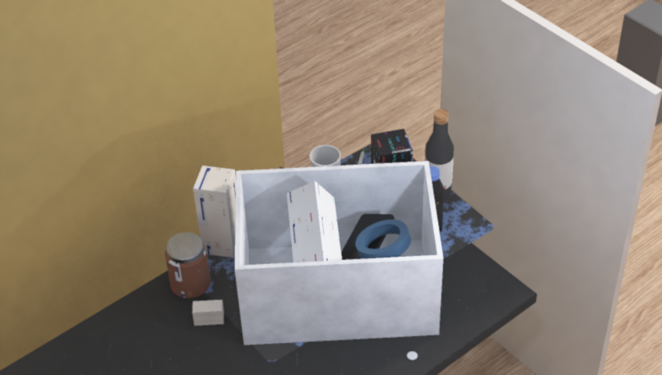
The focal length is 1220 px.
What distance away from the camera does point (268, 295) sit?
227.7cm

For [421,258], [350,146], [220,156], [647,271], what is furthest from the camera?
[350,146]

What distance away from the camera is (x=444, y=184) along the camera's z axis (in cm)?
260.1

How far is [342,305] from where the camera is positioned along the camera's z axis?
2307 mm

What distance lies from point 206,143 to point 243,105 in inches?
4.92

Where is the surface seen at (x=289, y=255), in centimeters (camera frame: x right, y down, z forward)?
(-8.7, 14.0, 253.8)

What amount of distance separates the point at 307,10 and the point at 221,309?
2.066 meters

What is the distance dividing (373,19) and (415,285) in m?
2.081

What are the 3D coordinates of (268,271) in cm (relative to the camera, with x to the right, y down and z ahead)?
(-11.3, 15.3, 223.0)

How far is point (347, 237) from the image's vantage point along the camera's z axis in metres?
2.541

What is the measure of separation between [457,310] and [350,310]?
23.9cm

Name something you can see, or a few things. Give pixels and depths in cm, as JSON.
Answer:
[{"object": "box", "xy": [216, 209], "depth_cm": 244.7}, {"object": "jar", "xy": [187, 265], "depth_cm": 239.4}]

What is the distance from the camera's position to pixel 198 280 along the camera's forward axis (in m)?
2.431

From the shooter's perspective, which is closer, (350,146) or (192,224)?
(192,224)

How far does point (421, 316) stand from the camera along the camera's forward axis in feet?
7.678

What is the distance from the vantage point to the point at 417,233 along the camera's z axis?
2544 millimetres

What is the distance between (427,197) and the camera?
2.377 m

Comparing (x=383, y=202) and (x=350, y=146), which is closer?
(x=383, y=202)
